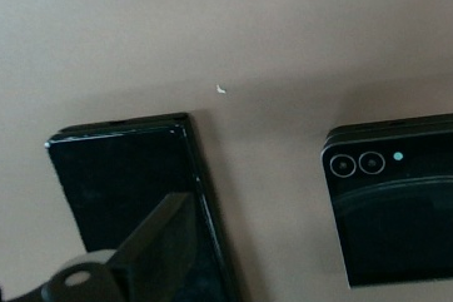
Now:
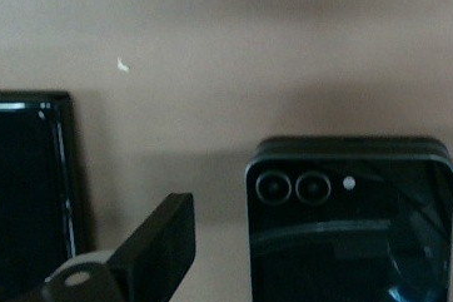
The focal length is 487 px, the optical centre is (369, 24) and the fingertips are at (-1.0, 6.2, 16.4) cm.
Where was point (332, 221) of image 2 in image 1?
[390, 181]
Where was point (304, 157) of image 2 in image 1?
[362, 141]
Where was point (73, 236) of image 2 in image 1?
[210, 218]
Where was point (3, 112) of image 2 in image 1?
[147, 132]
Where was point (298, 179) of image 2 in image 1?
[360, 157]
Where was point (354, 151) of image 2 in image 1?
[399, 131]
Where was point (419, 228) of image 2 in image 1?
out of view
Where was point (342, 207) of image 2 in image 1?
[395, 173]
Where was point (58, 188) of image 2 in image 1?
[193, 183]
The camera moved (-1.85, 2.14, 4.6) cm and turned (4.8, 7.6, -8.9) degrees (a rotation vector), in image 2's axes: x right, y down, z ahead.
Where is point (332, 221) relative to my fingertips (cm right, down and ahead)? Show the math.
Match in image 1: (390, 181)
Lens distortion: small
Without the rotation = (390, 181) rotated by (-4.8, -7.6, 8.9) degrees = (296, 225)
Parallax in x = 296 - 332 = -36 px
Pixels from centre = 296 - 369 = -73 px
Depth = (focal length × move right - pixels from centre × move ahead) / parallax = (487 × (-1.85) - (-73) × 4.6) / (-36) = (-900.95 - (-335.8)) / (-36) = -565.15 / (-36) = 15.7 cm
Right of the camera = (x - centre x) × depth / focal length = (332 - 369) × 15.7 / 487 = -1.2 cm
Down from the camera = (y - centre y) × depth / focal length = (221 - 24) × 15.7 / 487 = 6.4 cm
Offset = (right, down, depth) - fingertips = (-1.2, 6.4, 15.7) - (-1.0, 6.2, 16.4) = (-0.2, 0.2, -0.7) cm
Would the fingertips close on that exact spot? yes
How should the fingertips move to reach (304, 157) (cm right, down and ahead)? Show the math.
Match in image 1: (362, 141)
Lens distortion: small
Without the rotation = (362, 141) rotated by (-4.8, -7.6, 8.9) degrees = (274, 179)
Parallax in x = 274 - 304 = -30 px
Pixels from centre = 274 - 369 = -95 px
Depth = (focal length × move right - pixels from centre × move ahead) / parallax = (487 × (-1.85) - (-95) × 4.6) / (-30) = (-900.95 - (-437)) / (-30) = -463.95 / (-30) = 15.5 cm
Right of the camera = (x - centre x) × depth / focal length = (304 - 369) × 15.5 / 487 = -2.1 cm
Down from the camera = (y - centre y) × depth / focal length = (157 - 24) × 15.5 / 487 = 4.2 cm
Offset = (right, down, depth) - fingertips = (-2.1, 4.2, 15.5) - (-1.0, 6.2, 16.4) = (-1.1, -2.0, -0.9) cm
Would the fingertips close on that exact spot? no
